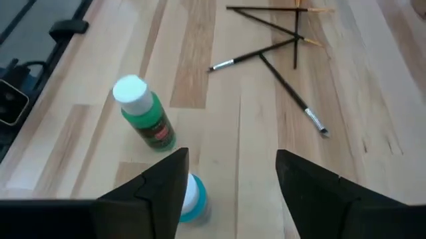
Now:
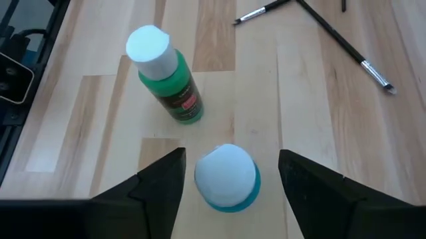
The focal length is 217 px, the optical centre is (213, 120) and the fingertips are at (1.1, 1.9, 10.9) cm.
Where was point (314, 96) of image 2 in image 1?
[267, 134]
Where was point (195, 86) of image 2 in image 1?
[168, 121]
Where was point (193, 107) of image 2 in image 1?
[165, 138]
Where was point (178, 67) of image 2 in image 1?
[153, 106]
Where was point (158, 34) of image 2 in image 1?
[138, 82]
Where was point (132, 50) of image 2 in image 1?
[116, 93]
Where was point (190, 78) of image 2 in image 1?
[162, 115]
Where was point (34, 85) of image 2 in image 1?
[27, 109]
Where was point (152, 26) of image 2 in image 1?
[135, 76]
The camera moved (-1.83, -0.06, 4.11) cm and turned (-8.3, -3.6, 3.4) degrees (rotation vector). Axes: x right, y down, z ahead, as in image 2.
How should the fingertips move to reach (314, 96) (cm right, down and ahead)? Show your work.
Same point in image 1: (267, 134)
Lens distortion: small
Without the rotation = (267, 134) rotated by (8.3, 3.6, -3.4) degrees = (282, 99)
Parallax in x = 282 - 314 = -32 px
Pixels from centre = 282 - 213 = 69 px
Depth = (focal length × move right - pixels from centre × move ahead) / parallax = (217 × (-1.83) - 69 × 4.11) / (-32) = (-397.11 - 283.59) / (-32) = -680.7 / (-32) = 21.3 cm
Right of the camera = (x - centre x) × depth / focal length = (314 - 213) × 21.3 / 217 = 9.9 cm
Down from the camera = (y - centre y) × depth / focal length = (96 - 120) × 21.3 / 217 = -2.4 cm
From the fingertips = (right, down, depth) - fingertips = (9.9, -2.4, 21.3) - (1.1, 1.9, 10.9) = (8.8, -4.3, 10.4) cm
Would closing now pinch that exact spot? no
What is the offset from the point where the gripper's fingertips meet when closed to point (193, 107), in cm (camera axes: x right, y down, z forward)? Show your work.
Same point in image 1: (165, 138)
Lens distortion: small
Without the rotation = (165, 138) rotated by (8.3, 3.6, -3.4) degrees = (179, 109)
Parallax in x = 179 - 193 = -14 px
Pixels from centre = 179 - 213 = -34 px
Depth = (focal length × move right - pixels from centre × move ahead) / parallax = (217 × (-1.83) - (-34) × 4.11) / (-14) = (-397.11 - (-139.74)) / (-14) = -257.37 / (-14) = 18.4 cm
Right of the camera = (x - centre x) × depth / focal length = (193 - 213) × 18.4 / 217 = -1.7 cm
Down from the camera = (y - centre y) × depth / focal length = (107 - 120) × 18.4 / 217 = -1.1 cm
From the fingertips = (right, down, depth) - fingertips = (-1.7, -1.1, 18.4) - (1.1, 1.9, 10.9) = (-2.8, -3.0, 7.5) cm
Would closing now pinch that exact spot? no
